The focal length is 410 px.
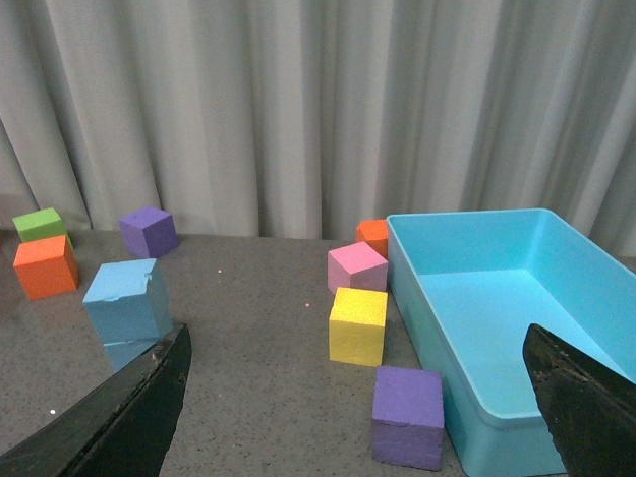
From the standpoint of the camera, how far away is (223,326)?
0.507 meters

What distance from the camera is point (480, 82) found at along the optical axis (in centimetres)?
56.6

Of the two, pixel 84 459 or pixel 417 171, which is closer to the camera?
pixel 84 459

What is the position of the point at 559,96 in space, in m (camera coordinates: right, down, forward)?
(0.340, -0.201, 0.571)

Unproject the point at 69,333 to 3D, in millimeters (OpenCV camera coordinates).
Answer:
(-310, 118, 499)

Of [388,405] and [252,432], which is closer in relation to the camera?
[388,405]

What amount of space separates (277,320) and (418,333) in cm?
17.8

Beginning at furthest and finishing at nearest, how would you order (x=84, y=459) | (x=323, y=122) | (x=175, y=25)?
(x=323, y=122), (x=175, y=25), (x=84, y=459)

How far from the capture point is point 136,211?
0.695 meters

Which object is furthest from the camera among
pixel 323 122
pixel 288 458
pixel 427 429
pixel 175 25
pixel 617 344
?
pixel 323 122

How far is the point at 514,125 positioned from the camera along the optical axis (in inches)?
25.40

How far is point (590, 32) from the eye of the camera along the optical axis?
21.12 inches

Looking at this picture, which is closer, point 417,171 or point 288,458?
point 288,458

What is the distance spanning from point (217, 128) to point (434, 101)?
0.341 meters

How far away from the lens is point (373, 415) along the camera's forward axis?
0.330 meters

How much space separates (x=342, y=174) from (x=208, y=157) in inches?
8.75

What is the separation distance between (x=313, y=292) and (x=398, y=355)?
0.155 metres

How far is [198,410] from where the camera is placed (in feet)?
1.315

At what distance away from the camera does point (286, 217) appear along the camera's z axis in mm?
706

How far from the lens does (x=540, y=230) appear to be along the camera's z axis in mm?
578

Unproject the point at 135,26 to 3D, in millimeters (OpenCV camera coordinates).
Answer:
(-260, -302, 576)

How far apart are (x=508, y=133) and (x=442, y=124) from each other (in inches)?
4.57

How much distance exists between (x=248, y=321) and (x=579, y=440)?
0.461 metres
